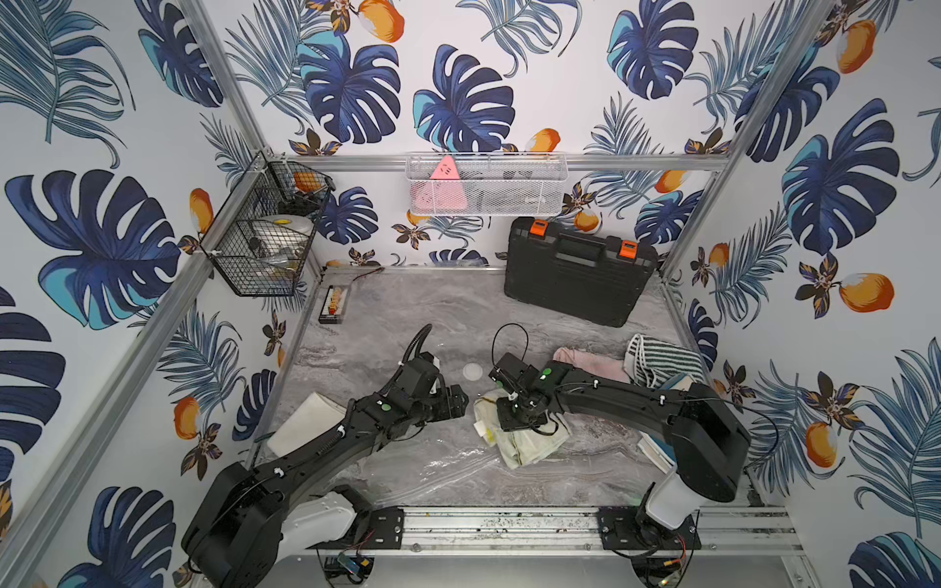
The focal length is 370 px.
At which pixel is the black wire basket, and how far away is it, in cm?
(259, 242), 85.9 cm
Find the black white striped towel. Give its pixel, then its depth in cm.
(647, 359), 98.3 cm
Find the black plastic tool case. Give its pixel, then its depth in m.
(544, 266), 0.938 m
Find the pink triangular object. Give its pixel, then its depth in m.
(444, 192), 0.899 m
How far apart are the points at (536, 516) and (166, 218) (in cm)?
92.3
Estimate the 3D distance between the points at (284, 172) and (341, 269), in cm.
39.0
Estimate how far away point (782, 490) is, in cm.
79.4
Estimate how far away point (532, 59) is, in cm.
77.8
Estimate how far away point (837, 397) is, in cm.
66.8
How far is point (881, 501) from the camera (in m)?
0.590
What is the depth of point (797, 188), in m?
0.760
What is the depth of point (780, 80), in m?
0.788
